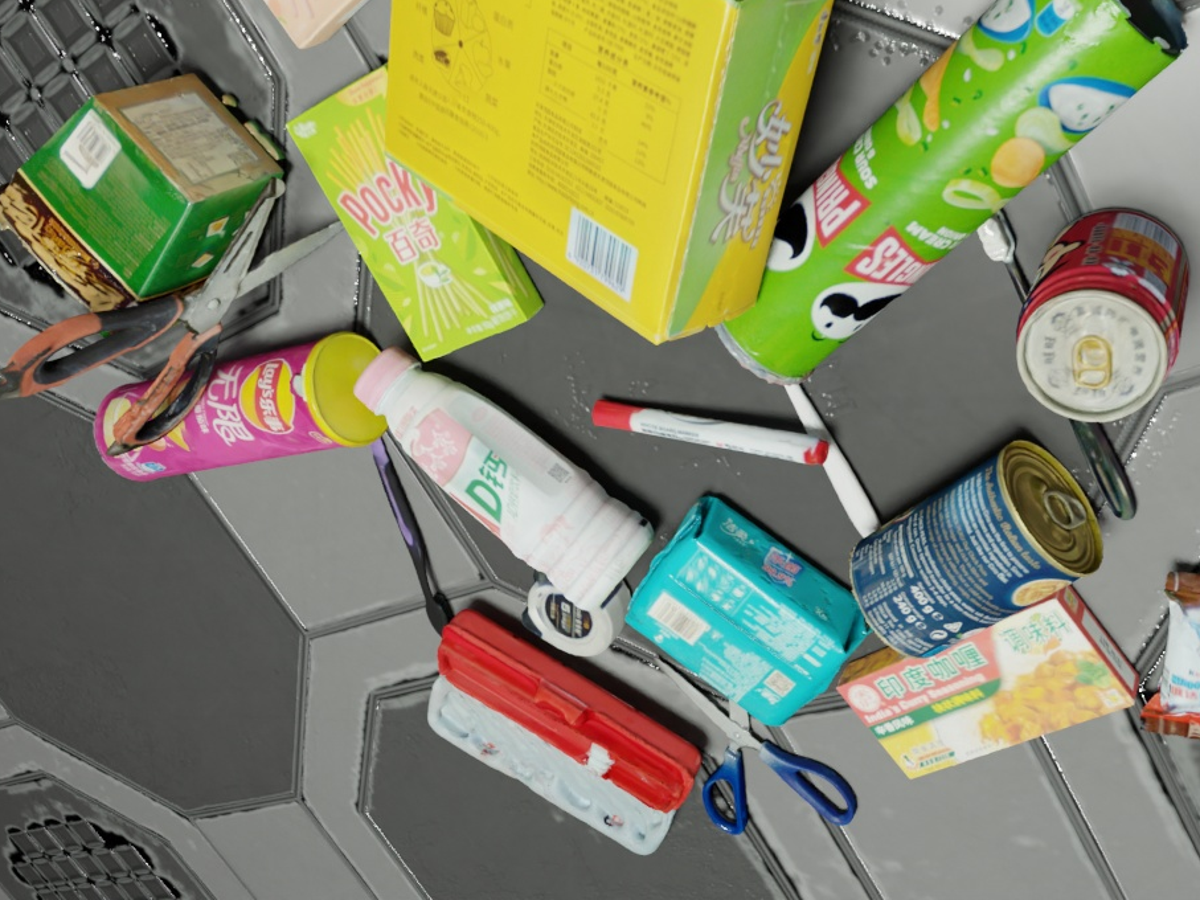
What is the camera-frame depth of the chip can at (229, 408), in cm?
79.4
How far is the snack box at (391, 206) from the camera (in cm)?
69.0
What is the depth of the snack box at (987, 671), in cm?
70.0
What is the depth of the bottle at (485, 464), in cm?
73.5
